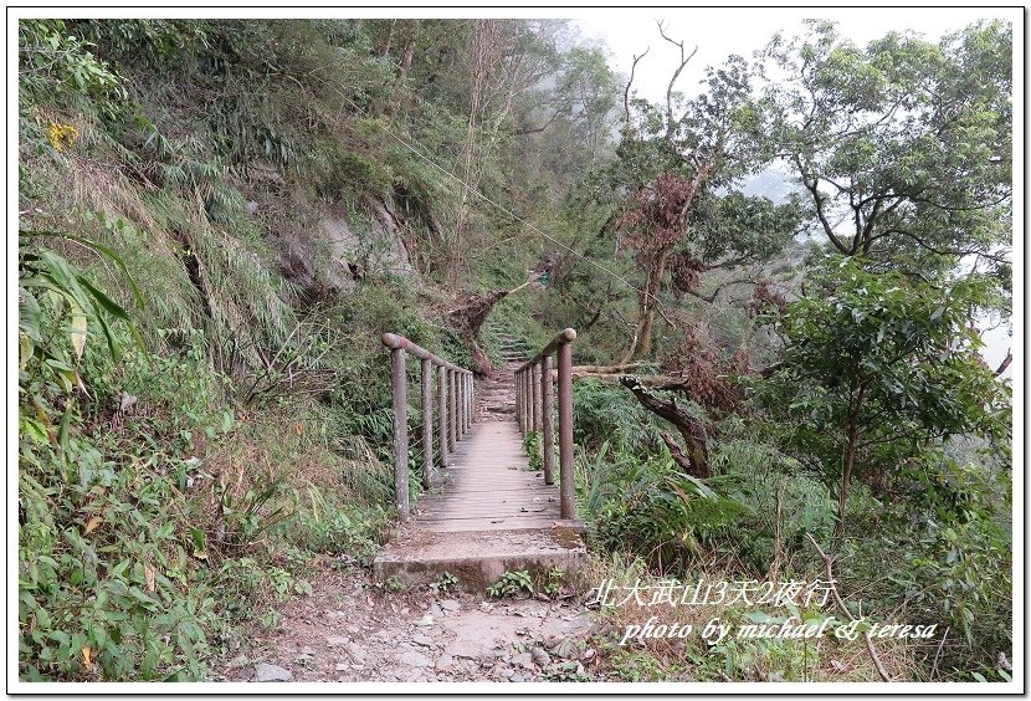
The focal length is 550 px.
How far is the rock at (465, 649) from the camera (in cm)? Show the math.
Opposite edges: (448, 647), (483, 652)
Actual size ~ 13.8 cm
Size in the image = sqrt((483 - 448)**2 + (652 - 647)**2) = 35 px
Depth = focal length * actual size / size in the image = 550 * 13.8 / 35 = 216.9 cm
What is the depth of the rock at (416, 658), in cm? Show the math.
Opposite edges: (396, 653), (433, 665)
Actual size ~ 14.7 cm
Size in the image = sqrt((433 - 396)**2 + (665 - 653)**2) = 39 px
Depth = focal length * actual size / size in the image = 550 * 14.7 / 39 = 207.3 cm
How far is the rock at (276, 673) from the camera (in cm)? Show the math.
Opposite edges: (255, 674), (292, 674)
Actual size ~ 13.1 cm
Size in the image = 292 - 255 = 37 px
Depth = focal length * actual size / size in the image = 550 * 13.1 / 37 = 194.7 cm
